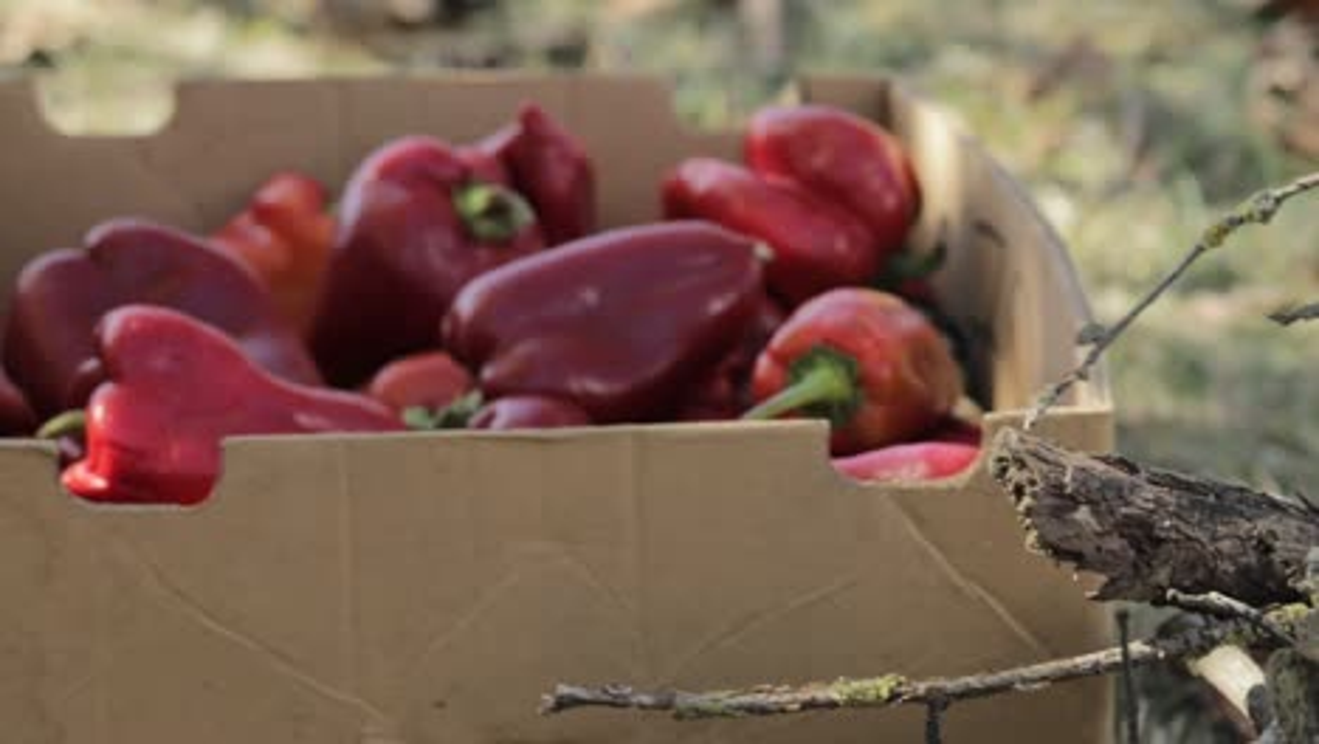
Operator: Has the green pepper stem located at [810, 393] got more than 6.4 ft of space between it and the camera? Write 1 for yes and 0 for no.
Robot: 0
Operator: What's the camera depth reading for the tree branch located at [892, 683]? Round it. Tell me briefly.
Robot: Around 4 ft.
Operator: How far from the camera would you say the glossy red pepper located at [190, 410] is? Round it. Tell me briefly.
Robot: Depth: 4 ft.
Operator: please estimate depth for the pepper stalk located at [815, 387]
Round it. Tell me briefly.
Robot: Roughly 5 ft.
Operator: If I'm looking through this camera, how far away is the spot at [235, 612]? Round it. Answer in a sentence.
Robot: I'd say 4 ft.
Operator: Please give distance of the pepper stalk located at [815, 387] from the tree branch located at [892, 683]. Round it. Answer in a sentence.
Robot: That's roughly 1 ft.
